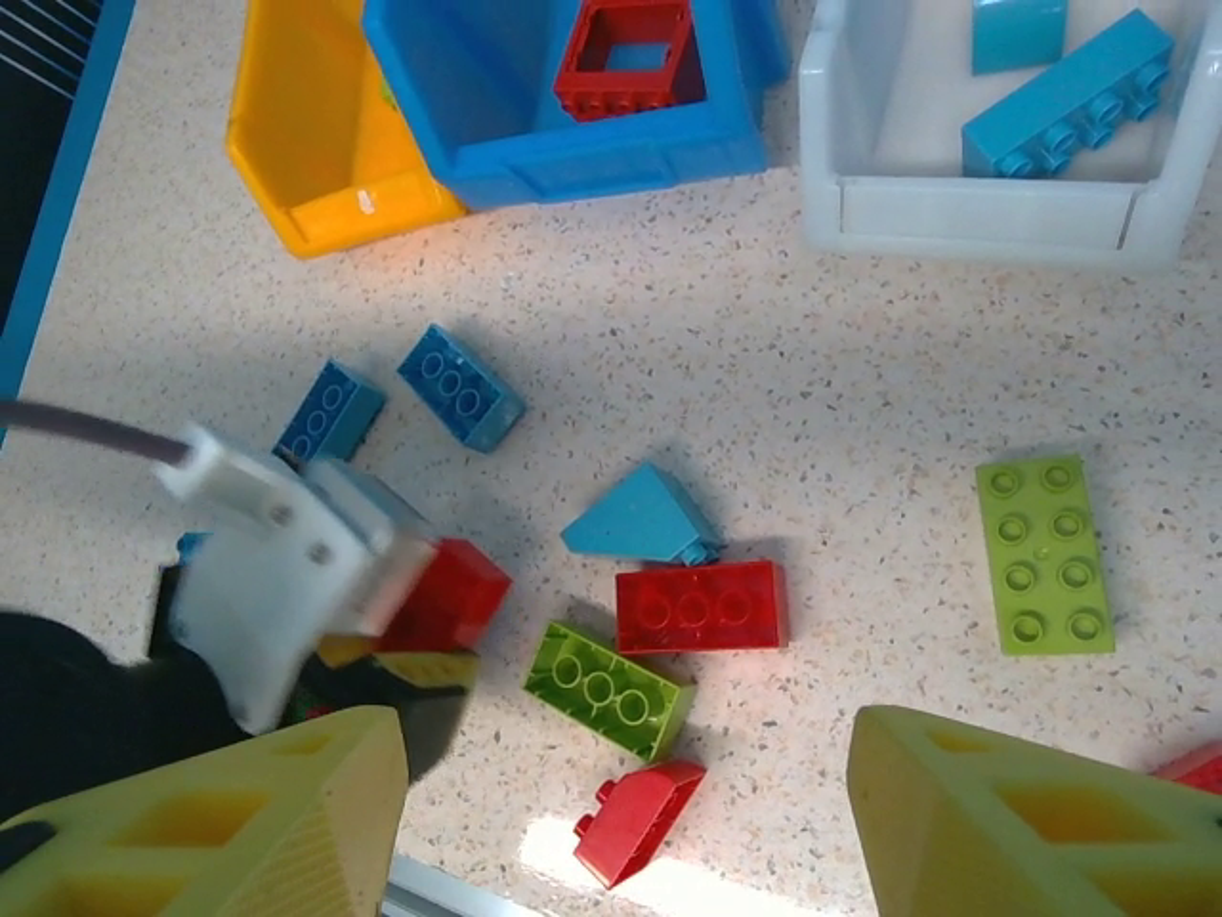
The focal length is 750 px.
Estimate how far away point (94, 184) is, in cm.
60.3
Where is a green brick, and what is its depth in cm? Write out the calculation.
Pixel: (1051, 597)
Endpoints: (1031, 460), (1059, 655)
Size in pixels = √((1059 − 1031)² + (655 − 460)²) = 197 px
Physical size ≈ 6.3 cm
Depth = focal length × physical size ÷ size in pixels = 750 × 6.3 ÷ 197 = 24.0 cm
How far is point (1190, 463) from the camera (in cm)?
24.4
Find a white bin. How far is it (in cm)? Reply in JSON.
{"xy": [892, 90], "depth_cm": 31.4}
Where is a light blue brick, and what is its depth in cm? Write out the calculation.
Pixel: (1100, 86)
Endpoints: (1044, 71), (1096, 148)
Size in pixels = √((1096 − 1044)² + (148 − 71)²) = 93 px
Physical size ≈ 3.3 cm
Depth = focal length × physical size ÷ size in pixels = 750 × 3.3 ÷ 93 = 26.6 cm
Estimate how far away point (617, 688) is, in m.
0.293
